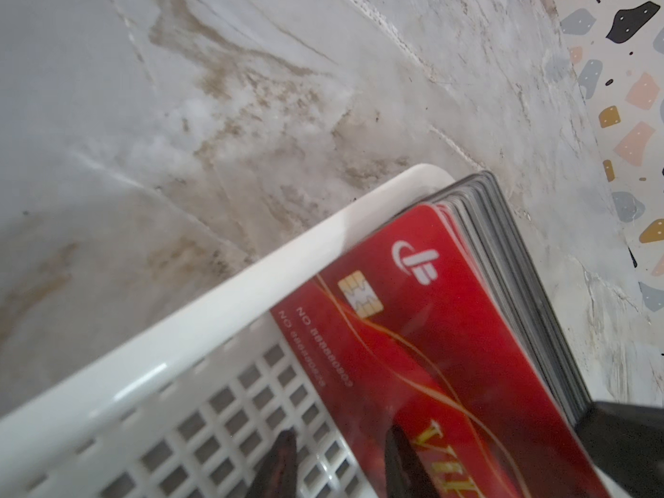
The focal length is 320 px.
<question>Are the camera and point <316, 122> separated by more than 10 inches?
A) No
B) Yes</question>
<answer>A</answer>
<question>How much extra distance from the camera does point <489, 139> have compared with point <294, 20>?
A) 1.3 inches
B) 2.9 inches
C) 0.6 inches
D) 0.3 inches</question>
<answer>B</answer>
<question>point <244, 72> further than 6 inches from cam
A) No
B) Yes</question>
<answer>A</answer>
<question>Report the depth value at point <8, 391>.
A) 5.6 inches
B) 2.6 inches
C) 11.9 inches
D) 1.2 inches</question>
<answer>B</answer>
<question>the depth at point <517, 106>?
A) 9.4 inches
B) 18.7 inches</question>
<answer>A</answer>
<question>Please determine how far apart point <294, 20> and point <489, 139> are.
A) 9.4 inches
B) 5.4 inches</question>
<answer>B</answer>
<question>distance from point <244, 72> to point <8, 391>?
A) 2.8 inches
B) 4.1 inches
C) 5.9 inches</question>
<answer>B</answer>
